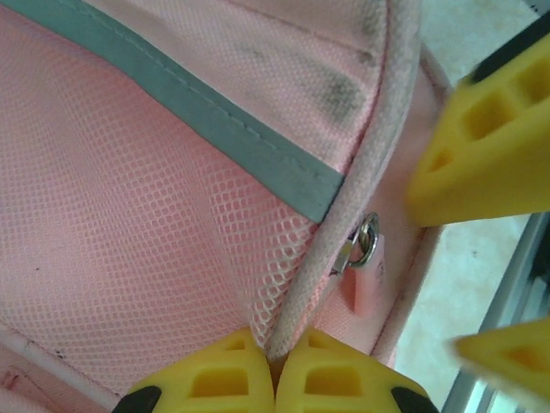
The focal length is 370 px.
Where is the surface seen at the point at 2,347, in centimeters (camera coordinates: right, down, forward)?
(-8.9, 4.6, 11.6)

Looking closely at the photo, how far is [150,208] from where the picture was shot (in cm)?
10.0

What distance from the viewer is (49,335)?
0.110 meters

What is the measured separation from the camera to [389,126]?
0.070 meters

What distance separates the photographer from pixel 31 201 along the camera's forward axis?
0.383 ft

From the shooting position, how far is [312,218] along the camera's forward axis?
71mm

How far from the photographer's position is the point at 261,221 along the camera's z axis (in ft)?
0.257

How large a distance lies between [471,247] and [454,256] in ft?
0.073

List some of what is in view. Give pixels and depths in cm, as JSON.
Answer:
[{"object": "student bag", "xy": [121, 222], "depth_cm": 10.4}]

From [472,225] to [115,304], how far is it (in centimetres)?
29.9

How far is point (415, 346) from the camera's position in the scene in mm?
255

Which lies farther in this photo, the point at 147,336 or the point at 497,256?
the point at 497,256

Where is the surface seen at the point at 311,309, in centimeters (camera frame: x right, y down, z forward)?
(0.7, 2.1, 7.5)

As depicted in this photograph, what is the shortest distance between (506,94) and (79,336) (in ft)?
0.434

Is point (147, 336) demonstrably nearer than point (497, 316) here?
Yes

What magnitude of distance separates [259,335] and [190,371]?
1.7 centimetres

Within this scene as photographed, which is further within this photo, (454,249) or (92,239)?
(454,249)

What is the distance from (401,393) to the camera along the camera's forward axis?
0.202 ft
